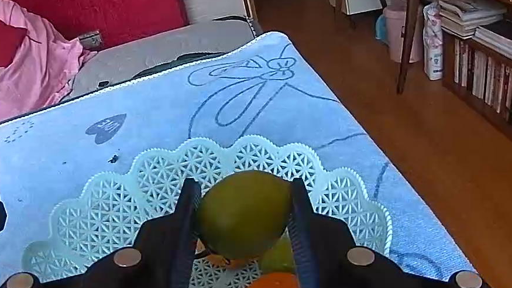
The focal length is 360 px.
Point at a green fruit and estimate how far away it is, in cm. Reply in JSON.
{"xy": [244, 222], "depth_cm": 10.1}
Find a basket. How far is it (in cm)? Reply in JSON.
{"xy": [105, 214], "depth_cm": 24.2}
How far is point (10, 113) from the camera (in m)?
1.288
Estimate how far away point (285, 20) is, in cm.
338.4
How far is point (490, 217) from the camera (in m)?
0.917
